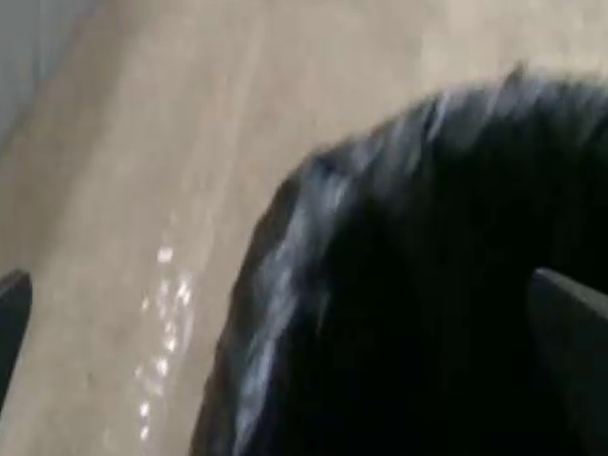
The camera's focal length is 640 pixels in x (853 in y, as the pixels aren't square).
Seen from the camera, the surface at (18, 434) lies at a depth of 42.8 cm.
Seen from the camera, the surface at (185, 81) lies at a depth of 62.8 cm.
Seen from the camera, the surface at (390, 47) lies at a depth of 68.6 cm.
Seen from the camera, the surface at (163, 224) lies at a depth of 53.7 cm.
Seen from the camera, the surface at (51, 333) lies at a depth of 47.2 cm.
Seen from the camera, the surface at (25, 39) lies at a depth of 53.4 cm.
